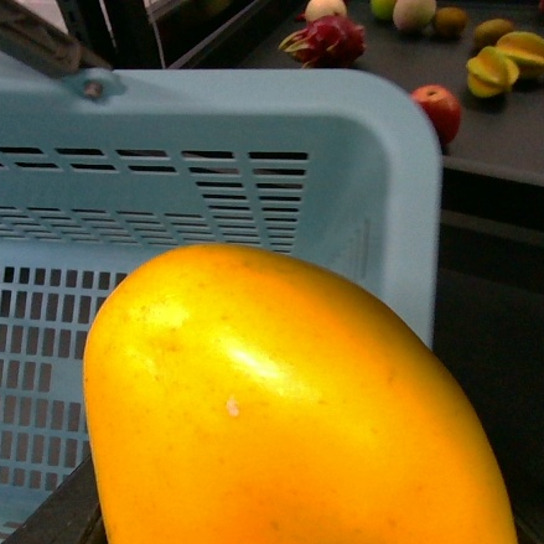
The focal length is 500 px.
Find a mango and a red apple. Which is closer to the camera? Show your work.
Mango: at (289, 434), depth ≈ 6.0 cm
Red apple: at (440, 110), depth ≈ 72.3 cm
Compare the depths: 6.0 < 72.3
Closer: mango
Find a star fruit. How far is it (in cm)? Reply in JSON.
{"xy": [506, 68], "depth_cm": 80.8}
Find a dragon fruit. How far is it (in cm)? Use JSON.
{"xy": [326, 41], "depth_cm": 88.4}
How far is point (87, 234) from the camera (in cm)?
35.5
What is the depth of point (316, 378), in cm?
6.1
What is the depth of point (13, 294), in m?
0.398
